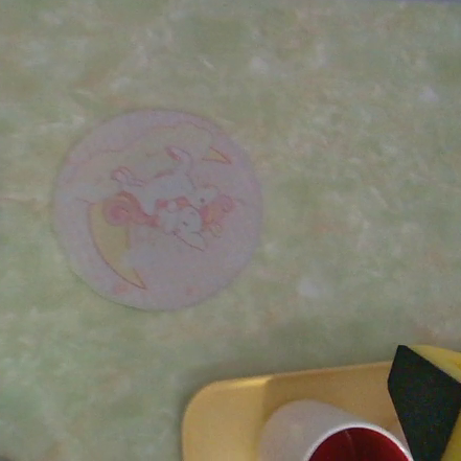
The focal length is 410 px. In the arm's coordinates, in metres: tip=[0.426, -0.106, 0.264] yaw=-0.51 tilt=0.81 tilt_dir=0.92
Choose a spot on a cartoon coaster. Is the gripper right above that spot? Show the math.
Cartoon coaster: at (158, 194)
Going straight down, the gripper lands at: (145, 333)
Offset right in the image ≈ 0.007 m
Offset up in the image ≈ 0.115 m
Image right, in the arm's axes = (cos(yaw), sin(yaw)) = (cos(-0.51), sin(-0.51)) = (0.873, -0.488)
Image up, in the arm's axes = (-sin(yaw), cos(yaw)) = (0.488, 0.873)
Move = offset right * image right + offset up * image up = 0.007 * (0.873, -0.488) + 0.115 * (0.488, 0.873) = (0.062, 0.097) m
Target = tip + move = (0.426, -0.106) + (0.062, 0.097) = (0.488, -0.009) m
Length of the move = sqrt(0.062^2 + 0.097^2) = 0.115 m
Lined up (within 0.02 m)? 0.115 >= 0.02, so no
